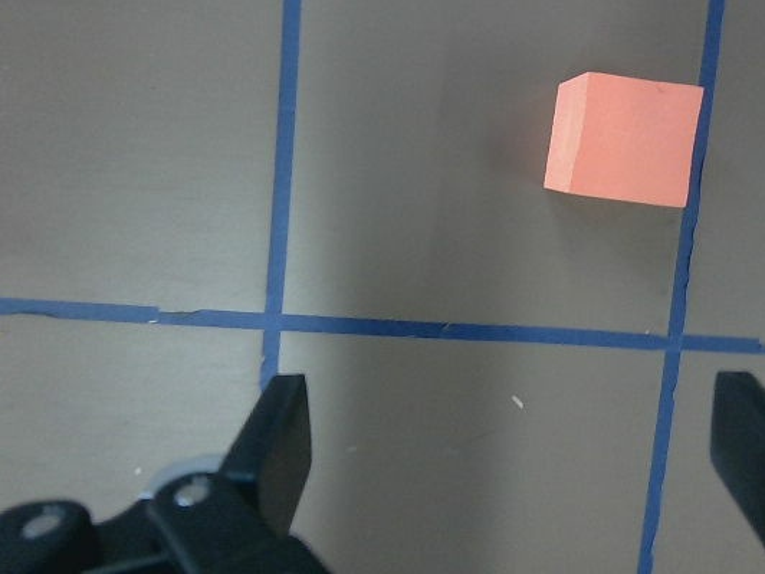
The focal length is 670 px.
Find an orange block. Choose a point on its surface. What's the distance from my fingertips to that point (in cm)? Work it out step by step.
Where the fingertips would meet: at (508, 390), depth ≈ 15.9 cm
Orange block: at (623, 135), depth ≈ 33.2 cm
Forward = object depth - fingertip depth = 33.2 - 15.9 = 17.3 cm
Right of the fingertips ≈ 6.9 cm
Down from the fingertips ≈ -8.4 cm
Straight-line distance = √(forward² + right² + down²) = √(17.3² + 6.9² + (-8.4)²) = 20.4 cm
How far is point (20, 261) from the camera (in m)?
0.373
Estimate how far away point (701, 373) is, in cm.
41.2
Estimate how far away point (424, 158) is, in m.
0.385
